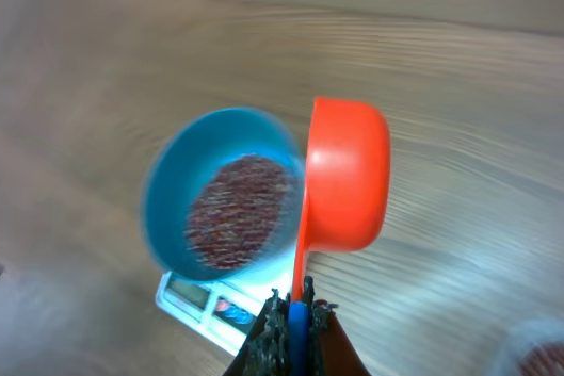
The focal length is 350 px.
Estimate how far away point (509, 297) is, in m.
0.30
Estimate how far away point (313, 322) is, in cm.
7.9
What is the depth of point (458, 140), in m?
0.36
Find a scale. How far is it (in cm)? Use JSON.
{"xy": [216, 307], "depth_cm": 37.2}
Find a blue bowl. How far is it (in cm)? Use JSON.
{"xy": [236, 132], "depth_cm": 36.6}
